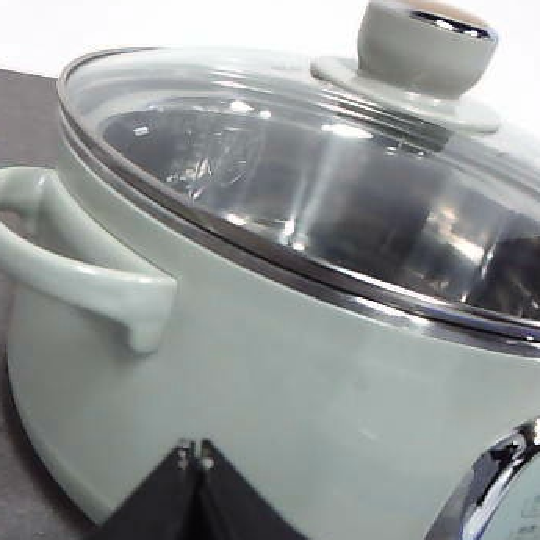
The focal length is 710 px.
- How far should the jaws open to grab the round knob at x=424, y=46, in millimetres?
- 44 millimetres
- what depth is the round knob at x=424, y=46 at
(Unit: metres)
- 0.231 metres
